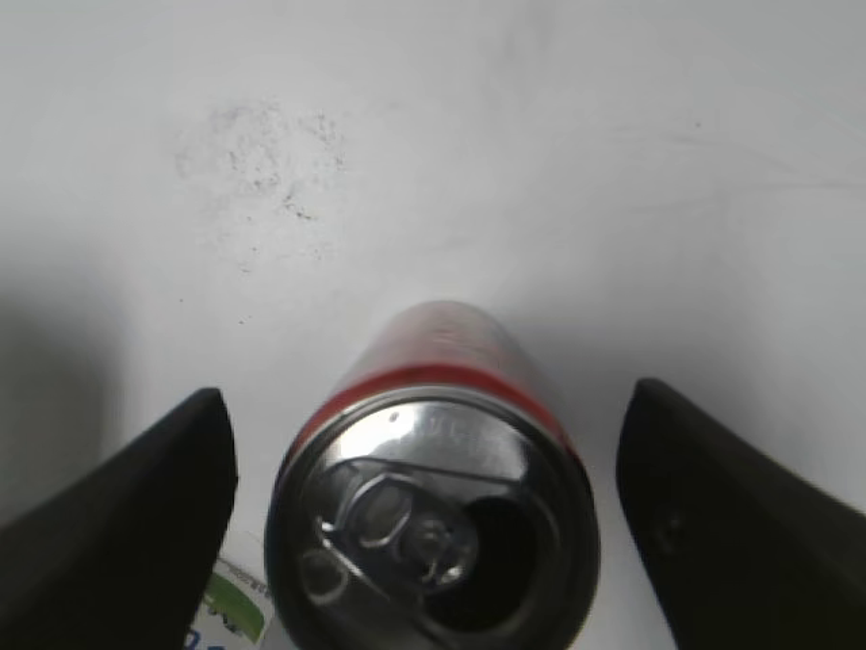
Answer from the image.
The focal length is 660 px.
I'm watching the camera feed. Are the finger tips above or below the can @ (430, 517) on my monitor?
above

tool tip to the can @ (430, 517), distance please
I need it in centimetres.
1.7 centimetres

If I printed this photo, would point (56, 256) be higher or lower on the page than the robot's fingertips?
higher

